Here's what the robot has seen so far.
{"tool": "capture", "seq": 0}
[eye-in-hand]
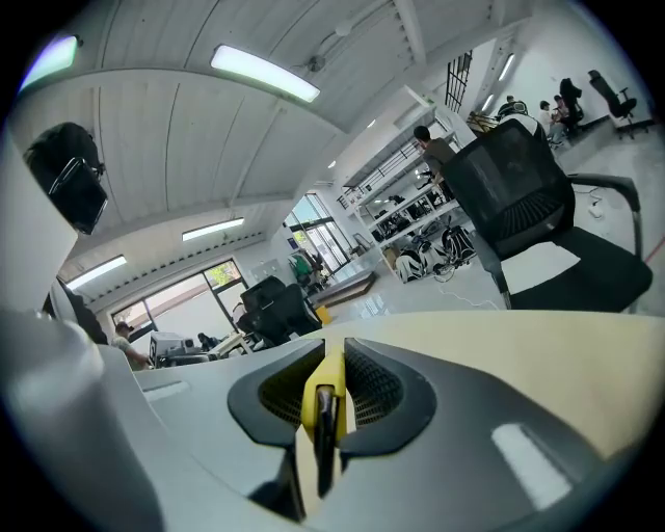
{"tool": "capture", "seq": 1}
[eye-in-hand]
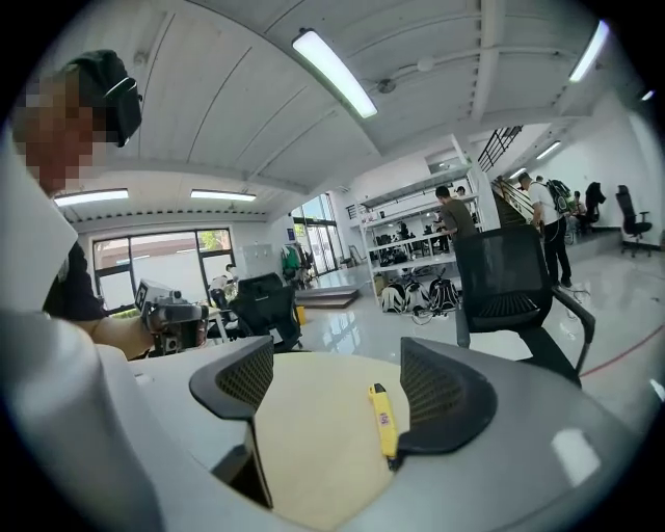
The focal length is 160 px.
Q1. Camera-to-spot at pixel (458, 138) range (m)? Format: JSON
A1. {"value_m": 1.80}

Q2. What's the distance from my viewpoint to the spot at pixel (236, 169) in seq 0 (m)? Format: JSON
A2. {"value_m": 1.90}

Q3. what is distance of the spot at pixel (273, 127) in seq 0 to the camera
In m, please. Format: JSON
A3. {"value_m": 1.60}

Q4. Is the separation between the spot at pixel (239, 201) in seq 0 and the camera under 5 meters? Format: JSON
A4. {"value": true}

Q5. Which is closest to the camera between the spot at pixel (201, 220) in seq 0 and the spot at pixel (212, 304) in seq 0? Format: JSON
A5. {"value": "spot at pixel (201, 220) in seq 0"}

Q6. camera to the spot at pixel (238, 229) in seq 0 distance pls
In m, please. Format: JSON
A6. {"value_m": 3.38}

